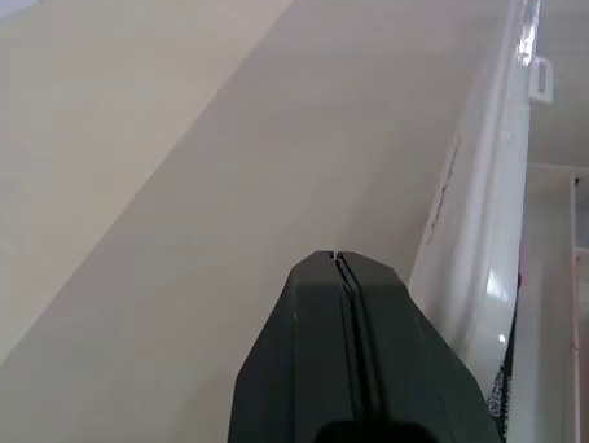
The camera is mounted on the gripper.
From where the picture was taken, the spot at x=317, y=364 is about 63 millimetres away.
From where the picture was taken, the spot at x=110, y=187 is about 310 millimetres away.
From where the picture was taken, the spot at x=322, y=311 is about 70 millimetres away.
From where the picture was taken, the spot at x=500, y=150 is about 121 millimetres away.
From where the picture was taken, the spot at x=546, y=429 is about 159 millimetres away.
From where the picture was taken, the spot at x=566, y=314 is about 190 millimetres away.
